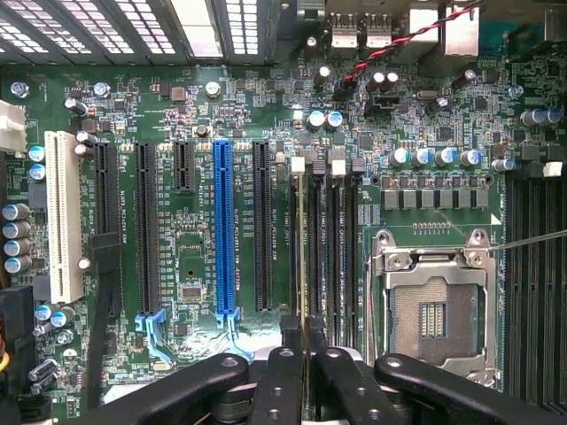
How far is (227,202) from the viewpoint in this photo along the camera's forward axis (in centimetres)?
18.3

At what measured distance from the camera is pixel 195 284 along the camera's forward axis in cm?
19.1

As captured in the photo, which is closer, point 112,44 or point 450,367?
point 112,44

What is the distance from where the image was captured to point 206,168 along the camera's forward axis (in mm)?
189

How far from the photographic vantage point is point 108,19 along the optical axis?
0.140 m

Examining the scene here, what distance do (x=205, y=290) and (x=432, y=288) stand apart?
127 millimetres

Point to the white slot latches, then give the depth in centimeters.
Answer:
[298,165], 17.3 centimeters

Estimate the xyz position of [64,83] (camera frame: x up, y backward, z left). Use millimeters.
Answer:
(71, -183, 116)

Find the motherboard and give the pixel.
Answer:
[196,115]

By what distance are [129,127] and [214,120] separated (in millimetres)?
46

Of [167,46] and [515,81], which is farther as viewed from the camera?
[515,81]

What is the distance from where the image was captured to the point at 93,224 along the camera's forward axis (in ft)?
0.612

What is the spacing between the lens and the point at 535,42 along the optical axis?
0.587 feet

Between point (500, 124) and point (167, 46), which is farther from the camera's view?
point (500, 124)

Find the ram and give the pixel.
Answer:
(301,249)

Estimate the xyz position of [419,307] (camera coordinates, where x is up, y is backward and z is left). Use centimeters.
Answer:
(-5.1, -19.6, -7.7)

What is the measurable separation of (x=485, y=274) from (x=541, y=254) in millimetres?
38

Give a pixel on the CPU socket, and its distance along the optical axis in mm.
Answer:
(431,305), 197 mm

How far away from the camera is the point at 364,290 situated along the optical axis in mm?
196

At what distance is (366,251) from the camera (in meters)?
0.195

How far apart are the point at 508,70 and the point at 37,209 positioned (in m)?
0.273
